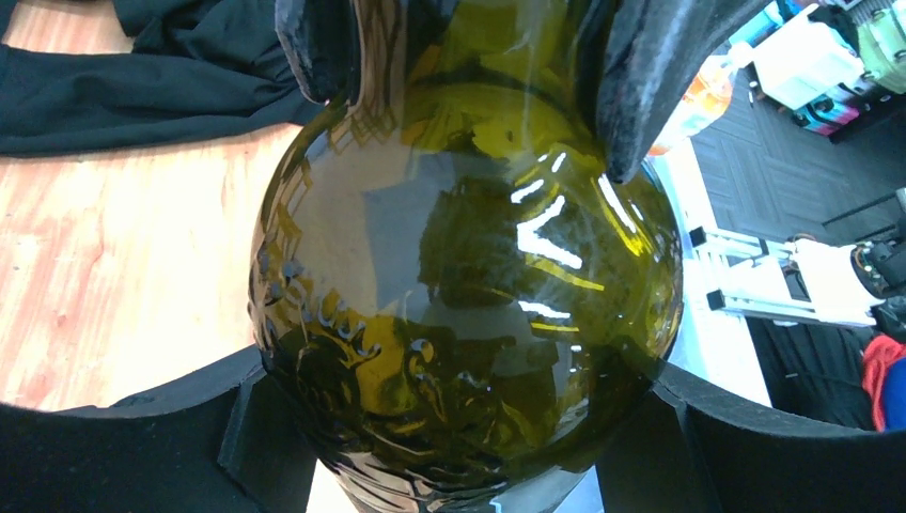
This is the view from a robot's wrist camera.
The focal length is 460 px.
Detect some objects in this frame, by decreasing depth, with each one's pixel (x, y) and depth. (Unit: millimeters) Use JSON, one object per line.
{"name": "white box", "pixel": [798, 63], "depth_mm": 2920}
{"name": "black cloth", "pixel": [812, 371], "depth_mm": 894}
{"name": "red cloth", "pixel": [883, 352], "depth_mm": 872}
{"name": "black cloth", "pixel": [194, 70], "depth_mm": 431}

